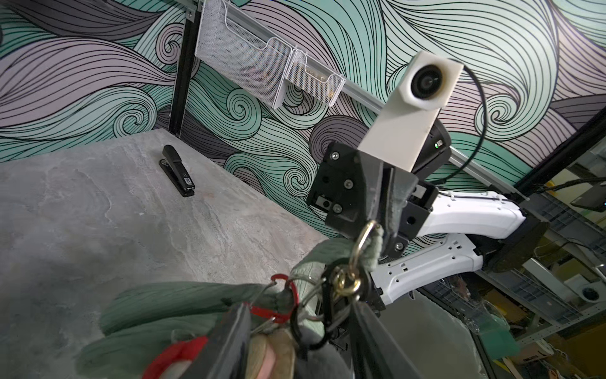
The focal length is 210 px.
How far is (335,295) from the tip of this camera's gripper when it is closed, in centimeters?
3.3

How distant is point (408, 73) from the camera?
0.530ft

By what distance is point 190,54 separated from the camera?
67.3 centimetres

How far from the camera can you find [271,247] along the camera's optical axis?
1.949ft

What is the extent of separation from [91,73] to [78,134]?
14.7 cm

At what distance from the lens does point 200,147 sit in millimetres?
822

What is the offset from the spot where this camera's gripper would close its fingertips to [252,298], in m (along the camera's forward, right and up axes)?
(0.055, -0.033, -0.020)

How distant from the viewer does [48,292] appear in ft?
1.041

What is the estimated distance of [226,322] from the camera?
0.079 meters

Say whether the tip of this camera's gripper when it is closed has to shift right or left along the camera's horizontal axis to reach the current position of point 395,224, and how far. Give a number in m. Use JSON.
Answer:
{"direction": "right", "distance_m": 0.057}

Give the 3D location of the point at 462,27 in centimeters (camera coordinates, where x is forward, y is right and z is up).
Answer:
(49.4, 38.1, 36.3)

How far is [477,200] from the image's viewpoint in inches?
12.76

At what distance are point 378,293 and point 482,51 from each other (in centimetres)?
57.7

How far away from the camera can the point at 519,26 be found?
18.43 inches

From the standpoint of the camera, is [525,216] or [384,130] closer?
[384,130]

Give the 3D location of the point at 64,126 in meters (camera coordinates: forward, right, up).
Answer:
(0.503, -0.558, 0.148)

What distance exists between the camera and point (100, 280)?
358 mm

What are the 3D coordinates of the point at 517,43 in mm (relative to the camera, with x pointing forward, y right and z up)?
(479, 493, 318)

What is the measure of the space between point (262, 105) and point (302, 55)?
0.211 meters

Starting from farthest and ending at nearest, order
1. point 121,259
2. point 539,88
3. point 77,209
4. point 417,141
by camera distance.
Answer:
point 539,88 > point 77,209 > point 121,259 > point 417,141

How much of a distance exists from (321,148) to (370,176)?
563mm

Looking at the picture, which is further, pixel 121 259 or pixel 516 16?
pixel 516 16

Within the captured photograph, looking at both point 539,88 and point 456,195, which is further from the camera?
point 539,88

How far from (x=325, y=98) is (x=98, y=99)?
57.9 cm

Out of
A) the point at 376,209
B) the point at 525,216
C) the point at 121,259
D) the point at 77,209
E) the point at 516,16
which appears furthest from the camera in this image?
the point at 516,16

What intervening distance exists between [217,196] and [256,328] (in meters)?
0.561

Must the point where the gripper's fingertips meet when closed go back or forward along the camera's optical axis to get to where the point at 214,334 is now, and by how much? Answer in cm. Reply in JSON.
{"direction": "back", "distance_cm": 2.0}
